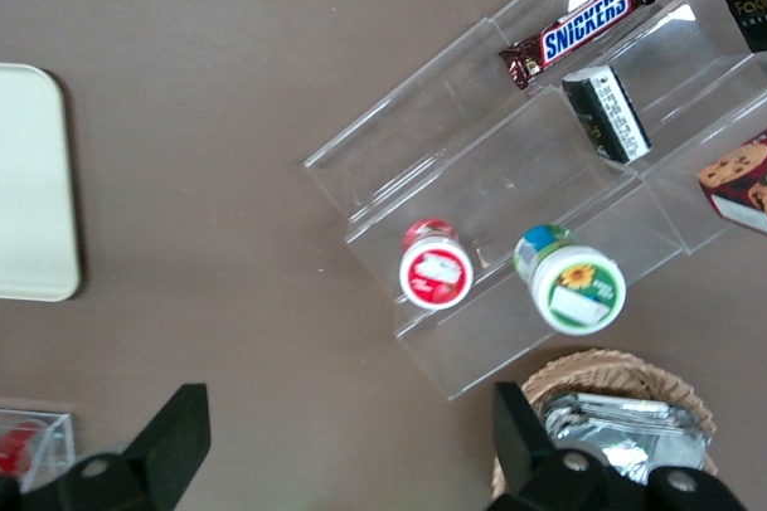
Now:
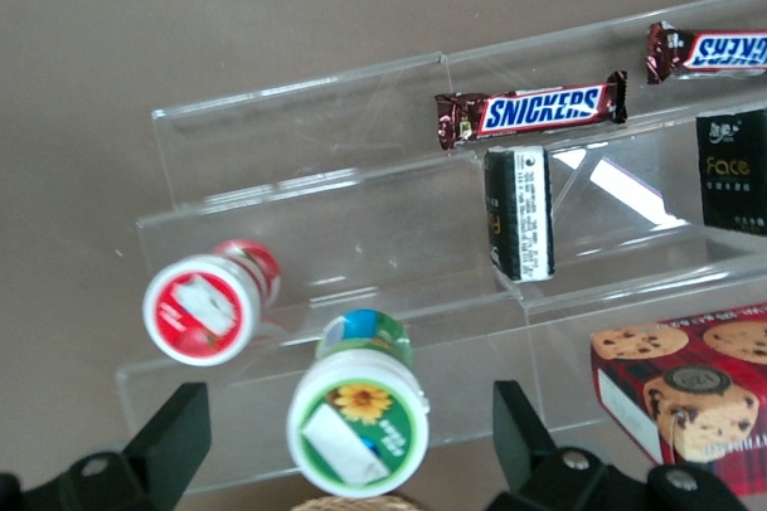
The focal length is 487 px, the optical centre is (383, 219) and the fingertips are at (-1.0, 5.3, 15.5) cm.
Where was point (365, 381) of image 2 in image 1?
[574, 264]
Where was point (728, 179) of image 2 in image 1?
[758, 14]
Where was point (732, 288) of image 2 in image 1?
out of view
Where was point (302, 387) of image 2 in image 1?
[538, 284]
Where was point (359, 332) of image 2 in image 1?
[545, 242]
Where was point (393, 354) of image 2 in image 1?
[577, 243]
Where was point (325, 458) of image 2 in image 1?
[569, 316]
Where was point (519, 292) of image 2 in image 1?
[633, 169]
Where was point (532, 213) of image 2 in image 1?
[619, 113]
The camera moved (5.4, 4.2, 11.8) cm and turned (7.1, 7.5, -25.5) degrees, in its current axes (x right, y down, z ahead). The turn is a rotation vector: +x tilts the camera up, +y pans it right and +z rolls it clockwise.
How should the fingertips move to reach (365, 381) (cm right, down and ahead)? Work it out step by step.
Match in image 1: (574, 264)
Lens distortion: small
With the camera's turn undone = (574, 264) rotated by (-7.1, -7.5, 25.5) degrees = (460, 385)
Disparity in x = 460 - 365 = 95 px
Pixels from centre = 460 - 383 = 77 px
Depth = (focal length * move right - pixels from centre * move ahead) / disparity = (487 * 5.4 - 77 * 11.8) / 95 = (2629.8 - 908.6) / 95 = 1721.2 / 95 = 18.1 cm
Right of the camera = (x - centre x) * depth / focal length = (365 - 383) * 18.1 / 487 = -0.7 cm
Down from the camera = (y - centre y) * depth / focal length = (381 - 219) * 18.1 / 487 = 6.0 cm
Offset = (right, down, depth) - fingertips = (-0.7, 6.0, 18.1) - (-1.0, 5.3, 15.5) = (0.3, 0.7, 2.6) cm
If I closed now, would that point be between the fingertips? no
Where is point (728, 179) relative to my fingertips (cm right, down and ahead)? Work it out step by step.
Match in image 1: (758, 14)
Lens distortion: small
With the camera's turn undone = (758, 14) rotated by (-7.1, -7.5, 25.5) degrees = (692, 241)
Disparity in y = 241 - 179 = 62 px
Pixels from centre = 241 - 219 = 22 px
Depth = (focal length * move down - pixels from centre * move ahead) / disparity = (487 * 4.2 - 22 * 11.8) / 62 = (2045.4 - 259.6) / 62 = 1785.8 / 62 = 28.8 cm
Right of the camera ~ 20.6 cm
Down from the camera ~ -2.4 cm
Offset = (right, down, depth) - fingertips = (20.6, -2.4, 28.8) - (-1.0, 5.3, 15.5) = (21.6, -7.7, 13.3) cm
If I closed now, would that point be between the fingertips? no
